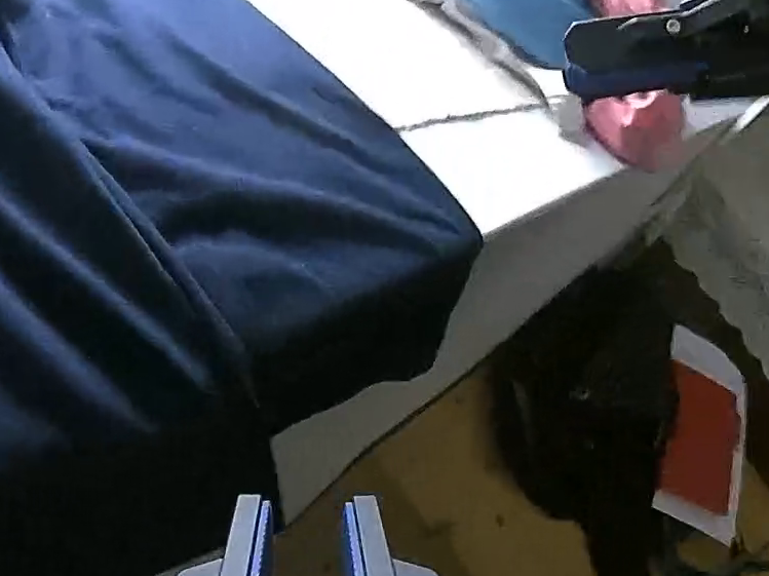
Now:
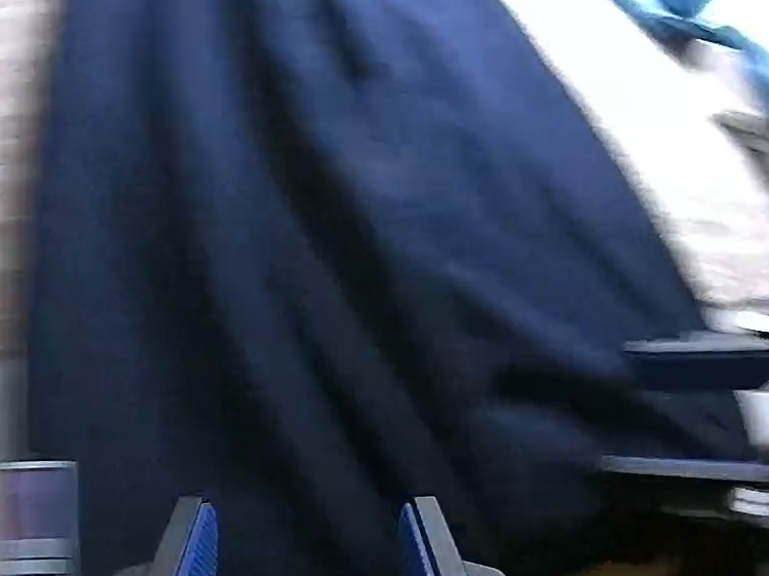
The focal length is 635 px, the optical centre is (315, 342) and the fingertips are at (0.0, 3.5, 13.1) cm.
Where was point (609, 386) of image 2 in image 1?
[293, 206]
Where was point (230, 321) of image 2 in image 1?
out of view
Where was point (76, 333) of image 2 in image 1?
out of view
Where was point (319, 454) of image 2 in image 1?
[16, 326]
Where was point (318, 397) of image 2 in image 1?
[14, 279]
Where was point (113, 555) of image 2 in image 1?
out of view
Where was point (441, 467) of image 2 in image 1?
[144, 308]
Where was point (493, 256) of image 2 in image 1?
[153, 126]
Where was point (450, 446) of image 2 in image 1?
[149, 288]
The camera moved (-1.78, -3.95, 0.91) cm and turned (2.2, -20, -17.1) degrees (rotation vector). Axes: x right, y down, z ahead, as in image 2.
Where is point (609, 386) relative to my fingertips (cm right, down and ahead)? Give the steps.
In image 1: (293, 206)
Lens distortion: large, but it mostly cancels out here
Without the rotation = (293, 206) rotated by (-2.2, 20, 17.1) degrees = (558, 258)
Parallax in y = 258 − 386 = -128 px
Pixels from centre = 258 − 342 = -84 px
Depth = (focal length × move down − pixels from centre × move ahead) / parallax = (635 × (-3.95) − (-84) × 0.91) / (-128) = (-2508.25 − (-76.44)) / (-128) = -2431.81 / (-128) = 19.0 cm
Right of the camera ≈ 9.5 cm
Down from the camera ≈ 1.4 cm
From the fingertips = (right, down, depth) − fingertips = (9.5, 1.4, 19.0) − (0.0, 3.5, 13.1) = (9.5, -2.1, 5.9) cm
Would closing now pinch that exact spot? no
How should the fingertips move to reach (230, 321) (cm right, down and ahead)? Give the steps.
In image 1: out of view, so can't triangulate
Estimated depth ≈ 17.0 cm
Right of the camera = (x − centre x) × depth / focal length = (230 − 315) × 17.0 / 635 = -2.3 cm
Down from the camera = (y − centre y) × depth / focal length = (321 − 342) × 17.0 / 635 = -0.6 cm
From the fingertips = (right, down, depth) − fingertips = (-2.3, -0.6, 17.0) − (0.0, 3.5, 13.1) = (-2.3, -4.1, 3.9) cm
Would closing now pinch that exact spot? no
